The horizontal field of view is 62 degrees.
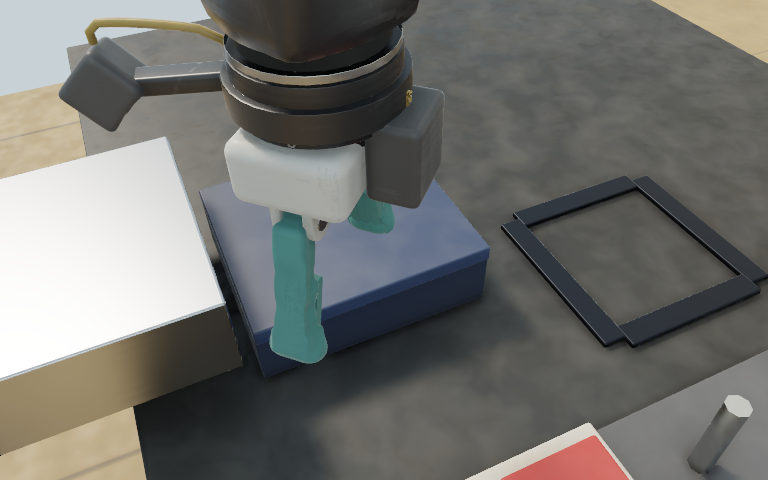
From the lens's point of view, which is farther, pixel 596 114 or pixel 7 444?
pixel 596 114

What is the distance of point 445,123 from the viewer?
29.77 inches

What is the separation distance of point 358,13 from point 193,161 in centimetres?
56.2

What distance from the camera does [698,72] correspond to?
828 millimetres

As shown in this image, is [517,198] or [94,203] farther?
[517,198]

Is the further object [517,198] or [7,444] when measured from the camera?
[517,198]

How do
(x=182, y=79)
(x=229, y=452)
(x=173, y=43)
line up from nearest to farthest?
(x=182, y=79)
(x=229, y=452)
(x=173, y=43)

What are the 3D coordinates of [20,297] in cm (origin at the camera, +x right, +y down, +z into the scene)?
(-24.0, 3.8, 41.8)

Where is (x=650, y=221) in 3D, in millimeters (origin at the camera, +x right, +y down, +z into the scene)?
(263, -18, 625)

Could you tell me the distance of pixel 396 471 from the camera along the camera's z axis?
17.55 inches

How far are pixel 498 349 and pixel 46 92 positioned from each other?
226.1cm

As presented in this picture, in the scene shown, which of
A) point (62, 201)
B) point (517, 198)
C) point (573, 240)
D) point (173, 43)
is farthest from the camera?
point (173, 43)

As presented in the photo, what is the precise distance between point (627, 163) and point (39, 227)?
0.572 metres

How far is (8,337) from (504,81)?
0.637 m

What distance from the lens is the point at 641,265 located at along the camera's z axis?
583mm

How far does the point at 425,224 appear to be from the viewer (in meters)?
0.536

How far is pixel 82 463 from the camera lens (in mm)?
1244

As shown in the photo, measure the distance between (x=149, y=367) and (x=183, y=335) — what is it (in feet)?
0.109

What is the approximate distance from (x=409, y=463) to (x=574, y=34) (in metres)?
0.697

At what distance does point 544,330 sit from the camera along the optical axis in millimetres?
532

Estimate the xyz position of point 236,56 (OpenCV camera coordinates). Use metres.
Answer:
(-0.051, -0.063, 0.217)

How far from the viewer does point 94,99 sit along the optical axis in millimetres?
236

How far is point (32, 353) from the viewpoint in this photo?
385mm
